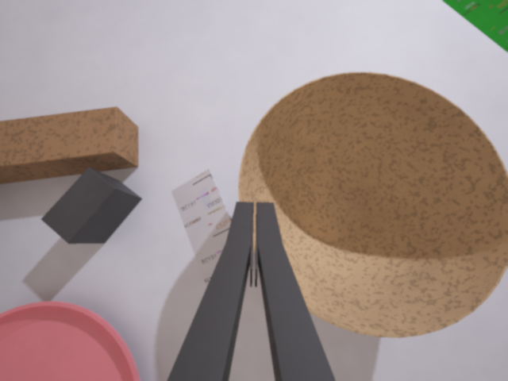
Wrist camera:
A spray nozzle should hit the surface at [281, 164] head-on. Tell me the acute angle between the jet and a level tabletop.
~38°

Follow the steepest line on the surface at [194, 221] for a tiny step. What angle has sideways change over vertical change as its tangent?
~72°

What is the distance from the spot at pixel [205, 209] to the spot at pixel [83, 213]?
~4.1 in

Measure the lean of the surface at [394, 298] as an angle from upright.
~20°

